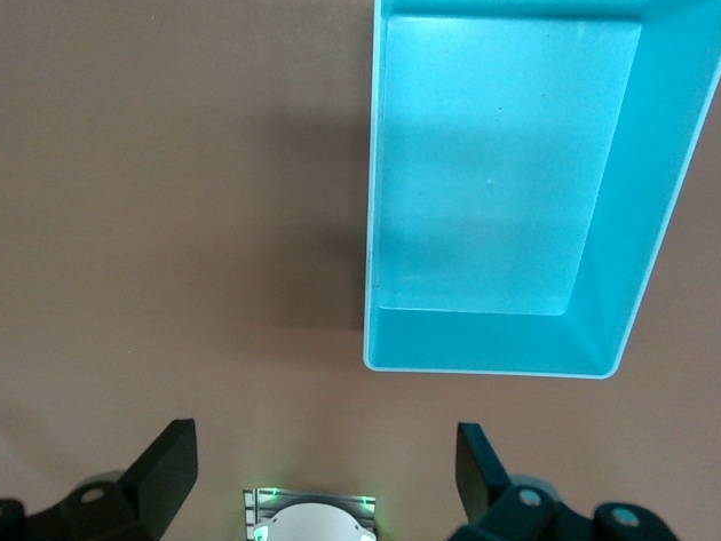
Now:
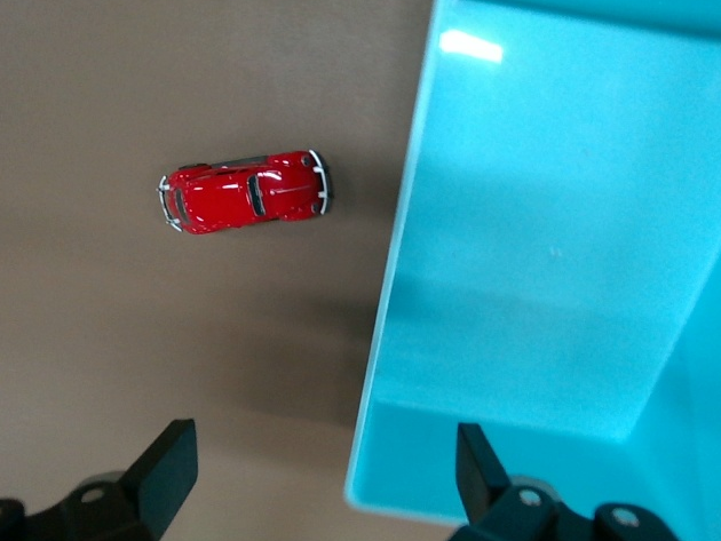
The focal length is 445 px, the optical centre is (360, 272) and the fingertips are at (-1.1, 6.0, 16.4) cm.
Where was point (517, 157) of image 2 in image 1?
[455, 115]
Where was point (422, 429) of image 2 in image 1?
[415, 322]
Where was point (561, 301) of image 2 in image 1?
[501, 217]
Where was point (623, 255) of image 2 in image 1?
[539, 177]
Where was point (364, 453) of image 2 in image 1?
[374, 338]
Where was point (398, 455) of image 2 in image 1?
[399, 338]
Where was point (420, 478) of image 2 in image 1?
[416, 350]
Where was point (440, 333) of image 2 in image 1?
[418, 252]
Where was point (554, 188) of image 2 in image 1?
[484, 134]
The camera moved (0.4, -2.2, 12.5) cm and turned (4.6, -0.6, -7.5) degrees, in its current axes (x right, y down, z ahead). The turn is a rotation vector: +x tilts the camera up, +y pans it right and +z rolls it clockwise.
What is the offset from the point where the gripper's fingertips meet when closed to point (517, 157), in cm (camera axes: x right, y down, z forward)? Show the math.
Same point in image 1: (455, 115)
Lens distortion: small
Corrected for the turn = (455, 115) rotated by (-4.6, 0.6, 7.5) degrees = (475, 167)
Disparity in x = 475 − 517 = -42 px
Pixels from centre = 475 − 360 = 115 px
Depth = (focal length × move right − pixels from centre × move ahead) / disparity = (445 × 0.4 − 115 × 12.5) / (-42) = (178 − 1437.5) / (-42) = -1259.5 / (-42) = 30.0 cm
Right of the camera ≈ 10.7 cm
Down from the camera ≈ -7.9 cm
From the fingertips = (right, down, depth) − fingertips = (10.7, -7.9, 30.0) − (-1.1, 6.0, 16.4) = (11.8, -13.9, 13.6) cm
Between the fingers? no
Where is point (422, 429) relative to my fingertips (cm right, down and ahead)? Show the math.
Same point in image 1: (415, 322)
Lens distortion: small
Corrected for the turn = (415, 322) rotated by (-4.6, 0.6, 7.5) degrees = (411, 366)
Disparity in y = 366 − 429 = -63 px
Pixels from centre = 366 − 272 = 94 px
Depth = (focal length × move down − pixels from centre × move ahead) / disparity = (445 × (-2.2) − 94 × 12.5) / (-63) = (-979 − 1175) / (-63) = -2154 / (-63) = 34.2 cm
Right of the camera ≈ 4.9 cm
Down from the camera ≈ 12.2 cm
From the fingertips = (right, down, depth) − fingertips = (4.9, 12.2, 34.2) − (-1.1, 6.0, 16.4) = (6.0, 6.2, 17.8) cm
Between the fingers? no
